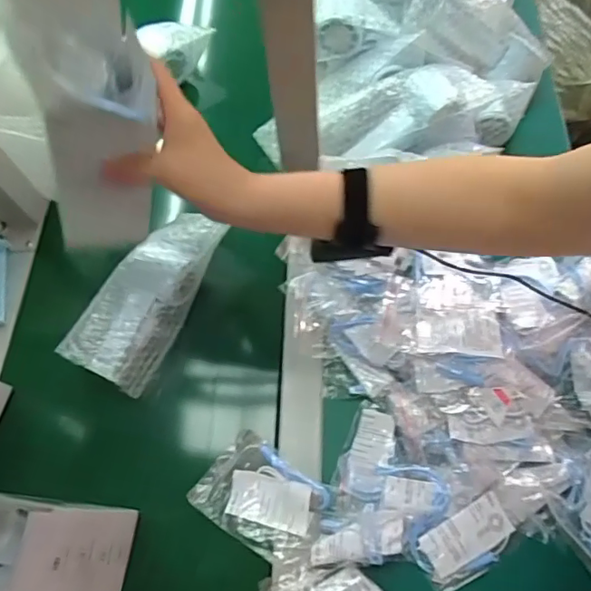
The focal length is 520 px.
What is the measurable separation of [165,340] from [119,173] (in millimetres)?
205

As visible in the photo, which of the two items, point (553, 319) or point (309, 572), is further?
point (553, 319)

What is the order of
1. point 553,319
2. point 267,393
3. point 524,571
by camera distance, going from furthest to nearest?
point 267,393 > point 553,319 > point 524,571

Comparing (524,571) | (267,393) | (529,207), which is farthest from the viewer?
(267,393)

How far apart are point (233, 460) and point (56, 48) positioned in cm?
37.5

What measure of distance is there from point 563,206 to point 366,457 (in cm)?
28.3

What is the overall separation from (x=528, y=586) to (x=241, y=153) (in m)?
0.678

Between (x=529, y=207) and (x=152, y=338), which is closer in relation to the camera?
(x=529, y=207)

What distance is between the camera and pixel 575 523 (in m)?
0.448

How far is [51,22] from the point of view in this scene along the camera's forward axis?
1.060 ft

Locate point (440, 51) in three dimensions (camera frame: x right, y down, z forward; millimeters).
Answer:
(165, -278, 594)

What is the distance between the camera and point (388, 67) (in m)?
0.580

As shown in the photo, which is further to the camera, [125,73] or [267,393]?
[267,393]

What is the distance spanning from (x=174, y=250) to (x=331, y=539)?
0.318 metres

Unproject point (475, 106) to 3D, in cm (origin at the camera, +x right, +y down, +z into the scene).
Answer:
(18.9, -19.8, 54.8)

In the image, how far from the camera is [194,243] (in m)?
0.545

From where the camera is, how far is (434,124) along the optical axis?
563 millimetres

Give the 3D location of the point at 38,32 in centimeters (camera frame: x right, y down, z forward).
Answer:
(-15.8, -16.2, 32.1)

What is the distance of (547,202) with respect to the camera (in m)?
0.346

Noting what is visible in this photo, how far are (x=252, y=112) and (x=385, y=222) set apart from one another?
1.598 feet

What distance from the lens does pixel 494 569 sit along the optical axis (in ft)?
1.506

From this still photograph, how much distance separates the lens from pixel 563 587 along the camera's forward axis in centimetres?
45.0

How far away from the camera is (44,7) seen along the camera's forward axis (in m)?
0.317
